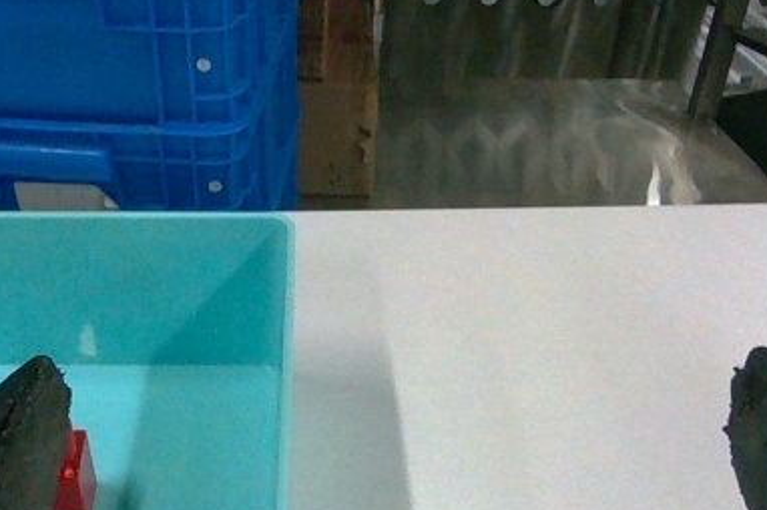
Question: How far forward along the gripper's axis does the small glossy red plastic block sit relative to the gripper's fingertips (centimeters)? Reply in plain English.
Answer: Looks like 16.7 cm.

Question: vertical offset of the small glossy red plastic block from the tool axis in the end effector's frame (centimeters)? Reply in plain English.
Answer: Go 21.6 cm down.

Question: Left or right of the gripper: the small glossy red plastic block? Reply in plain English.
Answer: The answer is left.

